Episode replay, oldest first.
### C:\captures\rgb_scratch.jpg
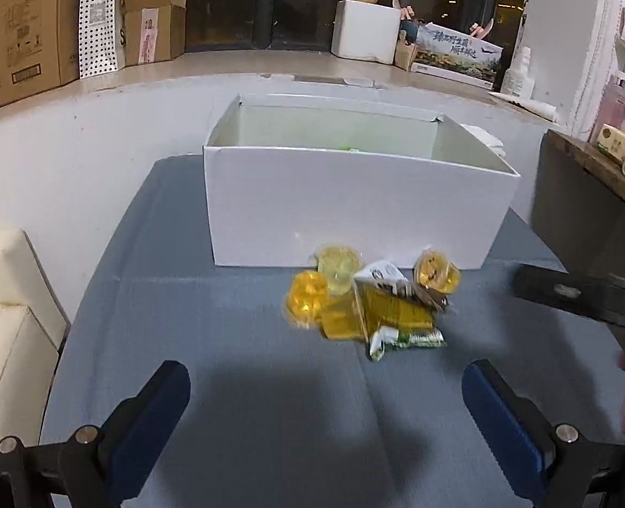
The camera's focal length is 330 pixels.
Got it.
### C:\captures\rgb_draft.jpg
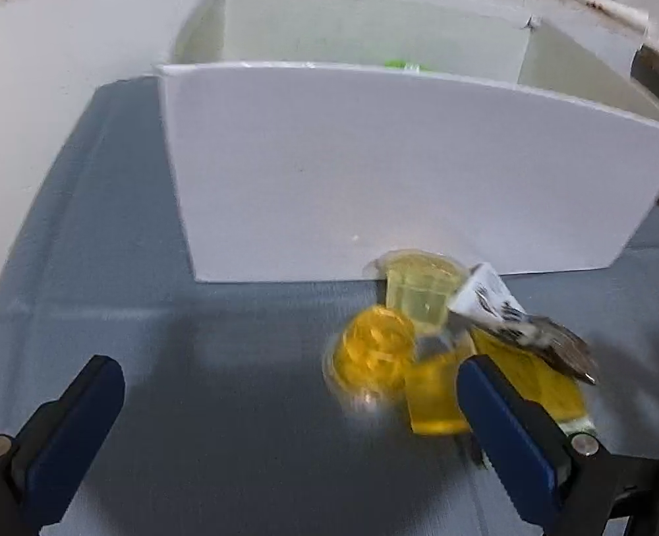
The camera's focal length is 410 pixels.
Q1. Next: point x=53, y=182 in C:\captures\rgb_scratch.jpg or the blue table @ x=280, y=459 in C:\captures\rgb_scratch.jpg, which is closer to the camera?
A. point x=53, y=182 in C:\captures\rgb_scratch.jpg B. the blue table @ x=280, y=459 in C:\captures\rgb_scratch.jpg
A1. B

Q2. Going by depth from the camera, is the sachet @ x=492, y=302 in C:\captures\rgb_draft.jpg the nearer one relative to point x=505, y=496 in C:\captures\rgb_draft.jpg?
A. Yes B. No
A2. B

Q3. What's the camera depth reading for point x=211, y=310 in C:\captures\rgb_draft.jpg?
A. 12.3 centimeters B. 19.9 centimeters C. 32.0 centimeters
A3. B

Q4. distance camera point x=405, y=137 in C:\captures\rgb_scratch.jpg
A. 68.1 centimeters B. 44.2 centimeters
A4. B

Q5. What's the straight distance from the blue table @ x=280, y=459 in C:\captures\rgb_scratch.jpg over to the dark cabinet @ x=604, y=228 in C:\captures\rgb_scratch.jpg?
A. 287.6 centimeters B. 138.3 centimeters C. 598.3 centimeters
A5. B

